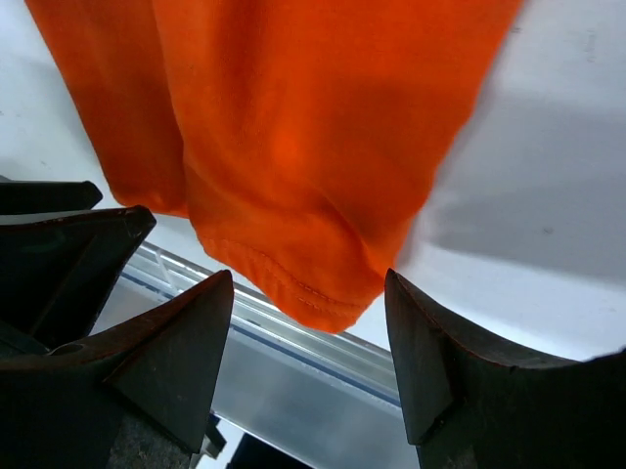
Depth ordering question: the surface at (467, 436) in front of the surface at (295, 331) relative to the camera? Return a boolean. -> true
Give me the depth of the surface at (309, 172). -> 14.0cm
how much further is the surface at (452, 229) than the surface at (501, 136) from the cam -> 3.4cm
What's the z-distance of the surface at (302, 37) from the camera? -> 11.0cm
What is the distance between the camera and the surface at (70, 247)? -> 16.2cm
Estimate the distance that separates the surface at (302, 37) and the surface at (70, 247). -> 12.9cm
